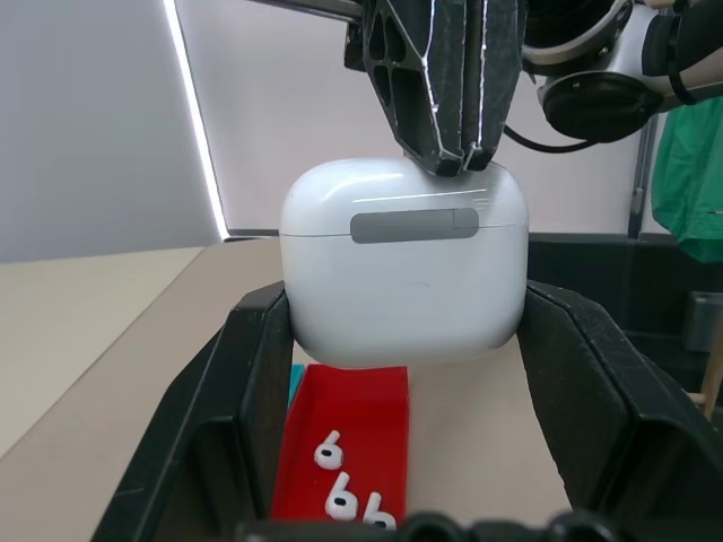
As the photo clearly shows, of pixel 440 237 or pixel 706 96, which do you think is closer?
pixel 440 237

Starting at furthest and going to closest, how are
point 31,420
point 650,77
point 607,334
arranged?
point 31,420 → point 650,77 → point 607,334

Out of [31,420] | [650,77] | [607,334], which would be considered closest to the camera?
[607,334]

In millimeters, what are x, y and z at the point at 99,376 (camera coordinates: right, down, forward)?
(-246, 98, 409)

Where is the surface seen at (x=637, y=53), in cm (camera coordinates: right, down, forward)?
(16.2, -12.9, 25.8)

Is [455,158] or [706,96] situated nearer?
[455,158]

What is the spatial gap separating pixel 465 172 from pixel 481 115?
0.014 metres

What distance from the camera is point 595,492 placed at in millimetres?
65

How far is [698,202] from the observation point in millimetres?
734

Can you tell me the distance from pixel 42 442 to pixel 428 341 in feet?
1.236

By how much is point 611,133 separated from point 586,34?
7.9cm

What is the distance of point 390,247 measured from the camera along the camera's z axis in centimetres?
8.5

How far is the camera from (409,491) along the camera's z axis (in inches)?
10.02

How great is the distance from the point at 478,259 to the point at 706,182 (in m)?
0.849

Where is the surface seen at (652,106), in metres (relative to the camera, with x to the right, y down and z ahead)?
(0.181, -0.104, 0.275)

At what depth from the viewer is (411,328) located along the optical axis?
3.36 inches

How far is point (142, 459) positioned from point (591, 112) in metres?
0.311

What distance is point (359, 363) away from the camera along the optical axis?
90 millimetres

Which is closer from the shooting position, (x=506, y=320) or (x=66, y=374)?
(x=506, y=320)

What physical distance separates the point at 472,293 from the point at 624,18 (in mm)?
250

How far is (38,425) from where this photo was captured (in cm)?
35.4

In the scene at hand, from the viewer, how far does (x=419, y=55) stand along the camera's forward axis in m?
0.075

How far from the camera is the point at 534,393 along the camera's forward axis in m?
0.089
